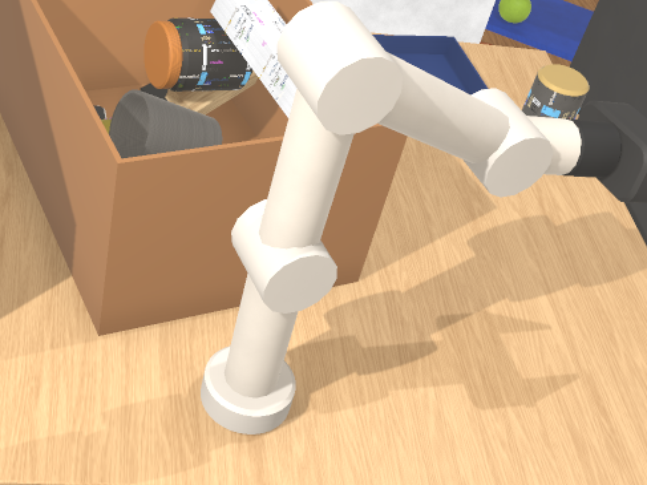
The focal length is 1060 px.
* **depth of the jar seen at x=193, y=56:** 111.2 centimetres.
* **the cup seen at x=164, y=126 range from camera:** 106.2 centimetres.
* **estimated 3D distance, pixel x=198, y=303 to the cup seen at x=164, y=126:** 18.3 centimetres.
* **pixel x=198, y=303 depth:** 107.1 centimetres.
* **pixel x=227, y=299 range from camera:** 108.9 centimetres.
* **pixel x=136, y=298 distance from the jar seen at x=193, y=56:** 27.1 centimetres.
